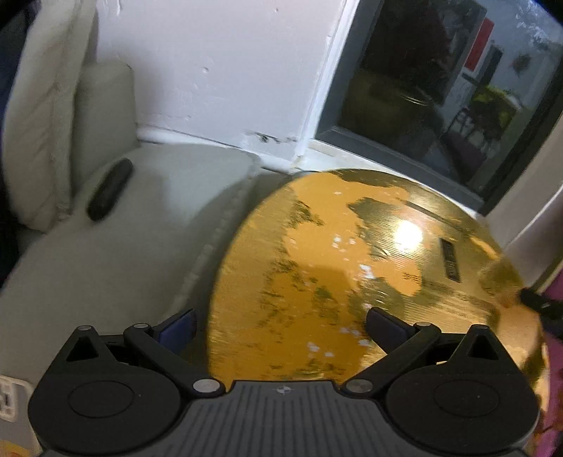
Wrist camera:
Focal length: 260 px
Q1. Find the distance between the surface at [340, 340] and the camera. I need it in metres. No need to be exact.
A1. 0.14 metres

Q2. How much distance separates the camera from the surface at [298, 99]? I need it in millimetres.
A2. 360 millimetres

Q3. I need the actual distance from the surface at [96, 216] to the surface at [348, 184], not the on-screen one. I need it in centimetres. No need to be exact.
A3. 28 centimetres

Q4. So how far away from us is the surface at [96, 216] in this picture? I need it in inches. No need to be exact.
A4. 10 inches

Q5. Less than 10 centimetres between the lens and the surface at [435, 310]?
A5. nope

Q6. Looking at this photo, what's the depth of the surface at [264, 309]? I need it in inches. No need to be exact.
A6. 6 inches

